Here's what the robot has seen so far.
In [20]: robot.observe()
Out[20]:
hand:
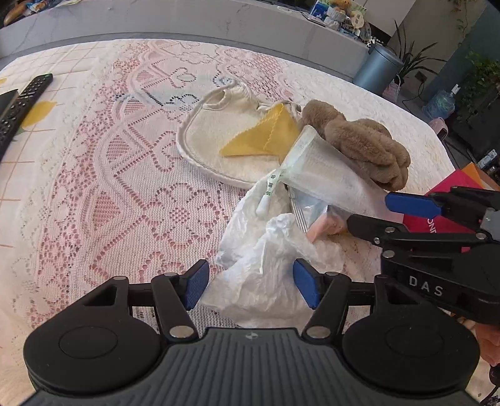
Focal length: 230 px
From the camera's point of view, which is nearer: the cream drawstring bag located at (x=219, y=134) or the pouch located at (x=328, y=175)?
the pouch

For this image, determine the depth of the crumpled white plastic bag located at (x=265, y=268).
about 0.131 metres

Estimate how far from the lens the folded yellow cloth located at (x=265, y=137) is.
about 0.214 metres

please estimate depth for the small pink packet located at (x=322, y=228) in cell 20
about 0.181 metres

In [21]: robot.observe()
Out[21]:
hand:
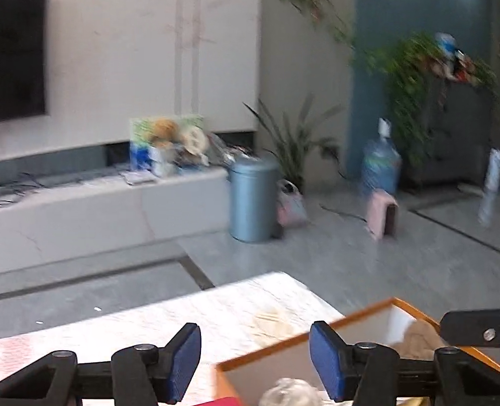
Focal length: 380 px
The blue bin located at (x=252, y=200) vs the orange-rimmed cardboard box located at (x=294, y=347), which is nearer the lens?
the orange-rimmed cardboard box

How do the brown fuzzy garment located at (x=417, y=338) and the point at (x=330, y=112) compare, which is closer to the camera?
the brown fuzzy garment located at (x=417, y=338)

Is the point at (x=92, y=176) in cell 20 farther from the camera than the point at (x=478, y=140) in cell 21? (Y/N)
N

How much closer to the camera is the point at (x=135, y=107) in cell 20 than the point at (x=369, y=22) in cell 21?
2.119 metres

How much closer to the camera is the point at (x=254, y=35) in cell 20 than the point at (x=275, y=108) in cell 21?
1.022 metres

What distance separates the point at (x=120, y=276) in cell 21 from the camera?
about 1.525 metres

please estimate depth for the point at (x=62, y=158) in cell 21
about 1.739 metres

